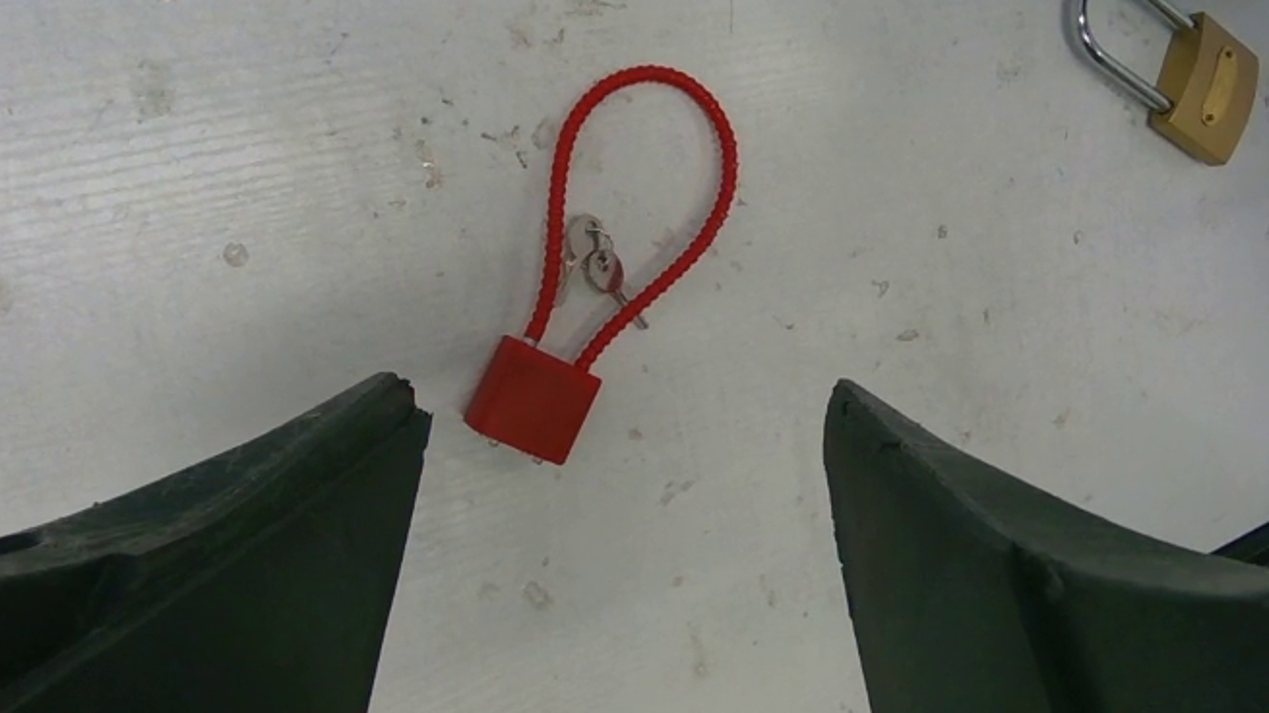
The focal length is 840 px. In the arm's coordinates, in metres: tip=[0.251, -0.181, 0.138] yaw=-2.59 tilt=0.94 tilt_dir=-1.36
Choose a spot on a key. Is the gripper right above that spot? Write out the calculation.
Key: at (605, 274)
Spot straight below the gripper: (465, 345)
Offset right in the image ≈ 0.046 m
Offset up in the image ≈ 0.023 m
Image right, in the arm's axes = (cos(yaw), sin(yaw)) = (cos(-2.59), sin(-2.59)) = (-0.852, -0.524)
Image up, in the arm's axes = (-sin(yaw), cos(yaw)) = (0.524, -0.852)
Move = offset right × image right + offset up × image up = 0.046 × (-0.852, -0.524) + 0.023 × (0.524, -0.852) = (-0.027, -0.044) m
New position = tip + move = (0.251, -0.181) + (-0.027, -0.044) = (0.224, -0.225) m
Length of the move = √((-0.027)² + (-0.044)²) = 0.052 m
Lined up (within 0.02 m)? 0.052 ≥ 0.02, so no
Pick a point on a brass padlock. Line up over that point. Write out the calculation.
Brass padlock: at (1200, 99)
Spot straight below the gripper: (465, 345)
Offset right in the image ≈ 0.328 m
Offset up in the image ≈ 0.105 m
Image right, in the arm's axes = (cos(yaw), sin(yaw)) = (cos(-2.59), sin(-2.59)) = (-0.852, -0.524)
Image up, in the arm's axes = (-sin(yaw), cos(yaw)) = (0.524, -0.852)
Move = offset right × image right + offset up × image up = 0.328 × (-0.852, -0.524) + 0.105 × (0.524, -0.852) = (-0.224, -0.261) m
New position = tip + move = (0.251, -0.181) + (-0.224, -0.261) = (0.027, -0.442) m
Length of the move = √((-0.224)² + (-0.261)²) = 0.344 m
Lined up already (within 0.02 m)? 0.344 ≥ 0.02, so no
